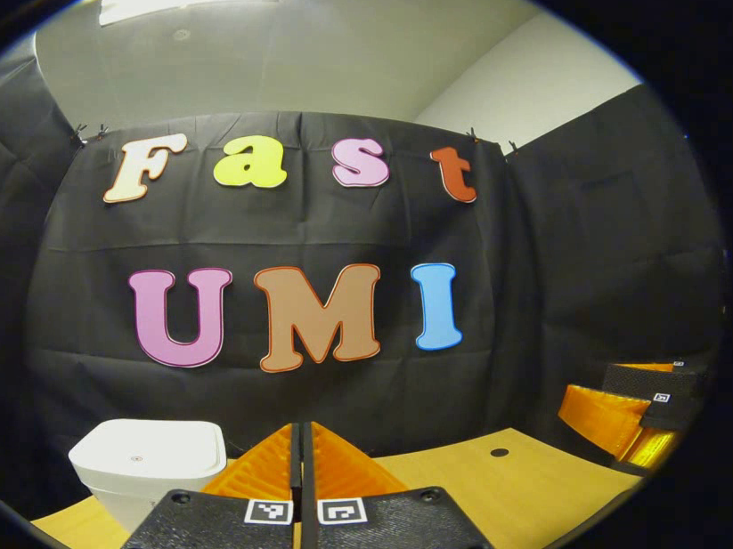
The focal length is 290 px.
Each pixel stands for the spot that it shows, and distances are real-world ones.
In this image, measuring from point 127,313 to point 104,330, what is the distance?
0.10 meters

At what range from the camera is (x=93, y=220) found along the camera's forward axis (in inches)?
21.62

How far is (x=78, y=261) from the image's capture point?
19.93 inches

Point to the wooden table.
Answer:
(518,490)

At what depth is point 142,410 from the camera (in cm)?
50.2

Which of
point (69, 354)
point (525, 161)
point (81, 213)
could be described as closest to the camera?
point (69, 354)

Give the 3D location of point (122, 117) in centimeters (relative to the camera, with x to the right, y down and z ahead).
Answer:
(-193.9, -163.1, 134.5)

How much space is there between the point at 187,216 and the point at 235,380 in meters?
0.53

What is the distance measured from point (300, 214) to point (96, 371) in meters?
0.80

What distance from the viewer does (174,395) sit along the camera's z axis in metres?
0.55

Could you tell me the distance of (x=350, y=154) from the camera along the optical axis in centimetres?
82.9

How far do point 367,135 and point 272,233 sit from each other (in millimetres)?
519

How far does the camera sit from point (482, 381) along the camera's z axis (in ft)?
2.52

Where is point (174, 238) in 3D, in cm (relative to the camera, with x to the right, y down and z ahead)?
(-51.5, -12.3, 63.2)

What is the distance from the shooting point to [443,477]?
1.640 ft

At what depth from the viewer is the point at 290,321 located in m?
0.66

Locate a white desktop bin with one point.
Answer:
[149, 459]

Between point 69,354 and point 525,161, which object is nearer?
point 69,354

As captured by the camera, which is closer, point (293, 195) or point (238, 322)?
point (238, 322)
